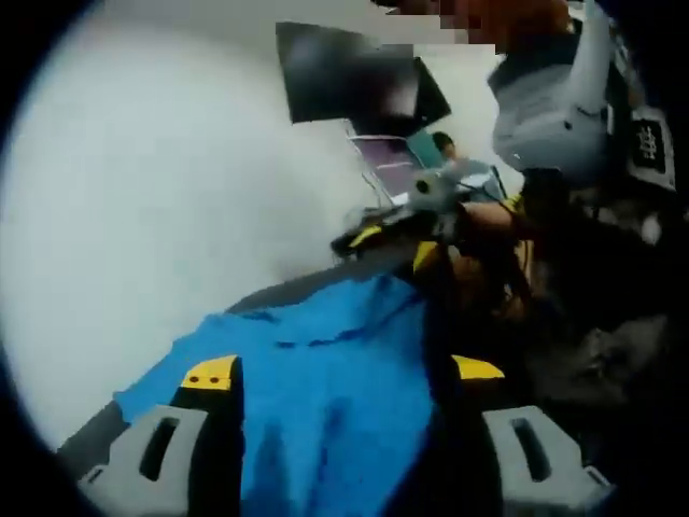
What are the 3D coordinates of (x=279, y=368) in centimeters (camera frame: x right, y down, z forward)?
(-8.0, 12.6, 23.0)

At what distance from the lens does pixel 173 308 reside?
21.22 inches

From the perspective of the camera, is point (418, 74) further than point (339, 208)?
No

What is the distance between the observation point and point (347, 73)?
20.27 inches

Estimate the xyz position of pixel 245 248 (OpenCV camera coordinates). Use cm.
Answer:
(-42.7, -4.3, 87.4)

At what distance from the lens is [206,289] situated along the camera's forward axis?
0.668 metres

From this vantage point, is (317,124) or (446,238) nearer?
(446,238)

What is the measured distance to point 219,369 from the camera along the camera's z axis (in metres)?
0.082

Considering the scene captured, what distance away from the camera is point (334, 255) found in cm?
145.3

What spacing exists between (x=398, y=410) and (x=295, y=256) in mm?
1059

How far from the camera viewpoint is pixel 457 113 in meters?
1.820

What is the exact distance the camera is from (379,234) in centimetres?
34.5

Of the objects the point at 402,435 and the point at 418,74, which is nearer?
the point at 402,435

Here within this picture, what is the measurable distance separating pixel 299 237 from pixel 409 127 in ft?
2.537

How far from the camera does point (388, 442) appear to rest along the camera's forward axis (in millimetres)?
104

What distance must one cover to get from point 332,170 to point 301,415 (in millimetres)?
1778

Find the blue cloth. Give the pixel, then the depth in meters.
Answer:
(323, 399), 0.163 meters

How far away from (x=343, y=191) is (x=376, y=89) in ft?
3.980
